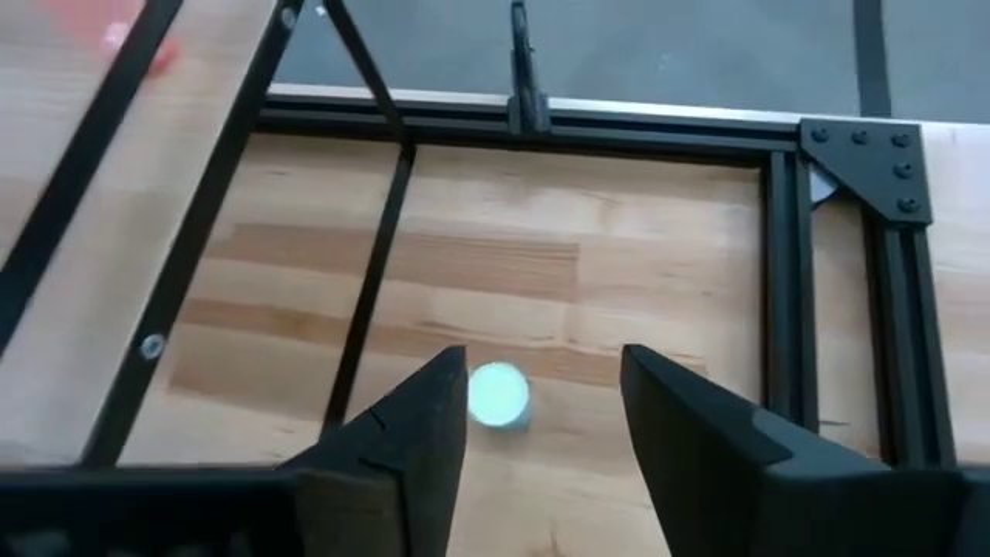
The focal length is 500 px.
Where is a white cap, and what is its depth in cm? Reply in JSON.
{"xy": [497, 386], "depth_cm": 21.4}
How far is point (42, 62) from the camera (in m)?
0.188
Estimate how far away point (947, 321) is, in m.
0.248
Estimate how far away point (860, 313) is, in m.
0.266
